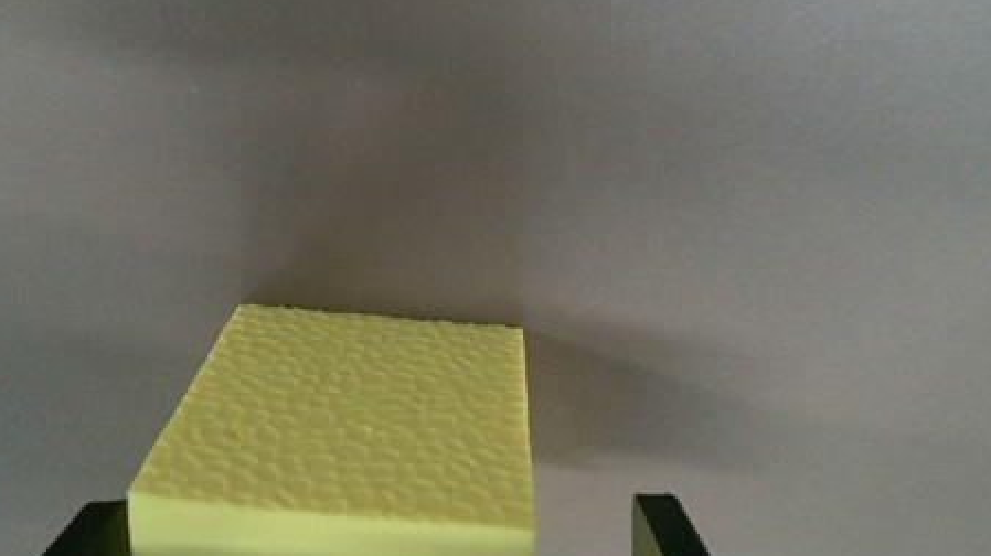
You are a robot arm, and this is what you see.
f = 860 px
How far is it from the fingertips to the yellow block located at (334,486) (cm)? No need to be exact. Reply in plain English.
The gap between the jaw tips and the yellow block located at (334,486) is about 4 cm.

